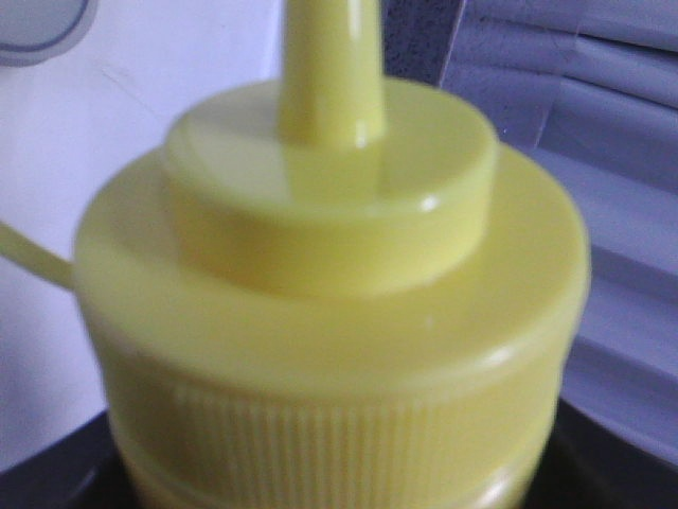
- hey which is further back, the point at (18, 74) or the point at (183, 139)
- The point at (18, 74), it's more distant.
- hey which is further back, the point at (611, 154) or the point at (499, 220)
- The point at (611, 154), it's more distant.
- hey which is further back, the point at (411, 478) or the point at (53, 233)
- The point at (53, 233), it's more distant.
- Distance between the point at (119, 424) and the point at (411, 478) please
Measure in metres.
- Around 0.035 metres.
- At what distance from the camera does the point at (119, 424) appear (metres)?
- Approximately 0.063 metres.
